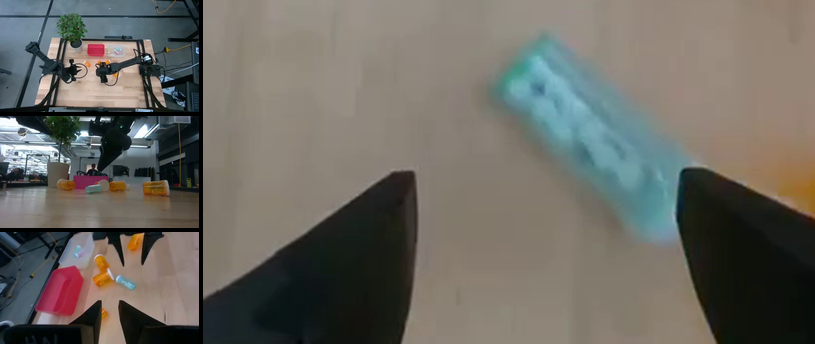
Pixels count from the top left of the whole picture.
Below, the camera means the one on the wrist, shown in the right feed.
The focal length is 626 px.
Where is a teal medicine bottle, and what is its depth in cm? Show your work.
Location: (586, 143)
Opposite edges: (570, 172), (633, 105)
Apparent size = sqrt((633 - 570)^2 + (172 - 105)^2) = 92 px
Physical size: about 2.8 cm
Depth = focal length * physical size / apparent size = 626 * 2.8 / 92 = 19.1 cm
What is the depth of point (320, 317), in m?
0.062
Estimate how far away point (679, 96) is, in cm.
19.5
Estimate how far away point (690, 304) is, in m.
0.193
